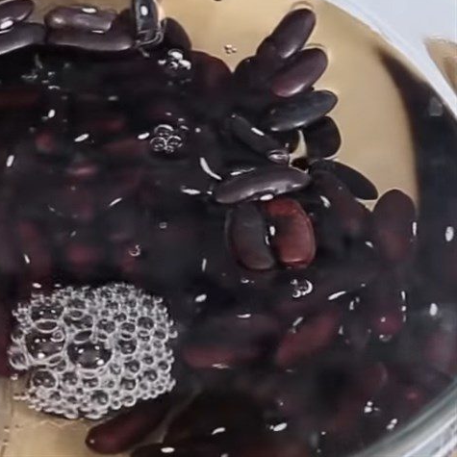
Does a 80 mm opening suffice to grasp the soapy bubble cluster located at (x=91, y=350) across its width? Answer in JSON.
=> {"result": true}
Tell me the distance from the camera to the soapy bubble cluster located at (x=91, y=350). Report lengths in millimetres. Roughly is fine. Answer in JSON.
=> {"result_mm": 366}
